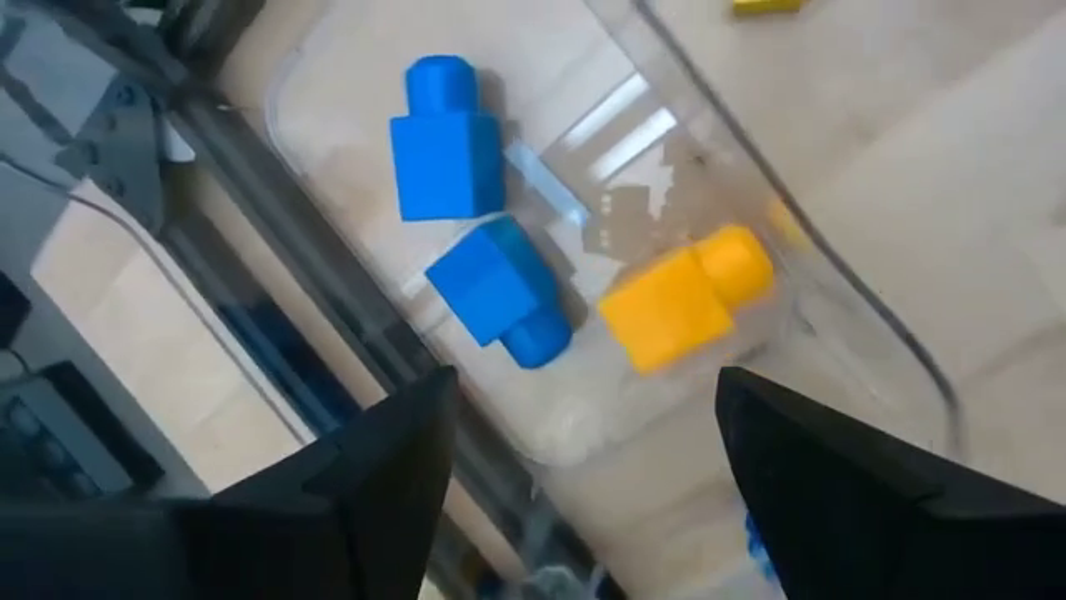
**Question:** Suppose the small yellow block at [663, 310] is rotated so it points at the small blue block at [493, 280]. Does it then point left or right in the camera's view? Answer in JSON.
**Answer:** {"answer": "left"}

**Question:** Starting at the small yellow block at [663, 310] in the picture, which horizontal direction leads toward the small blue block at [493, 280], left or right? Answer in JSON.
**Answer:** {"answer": "left"}

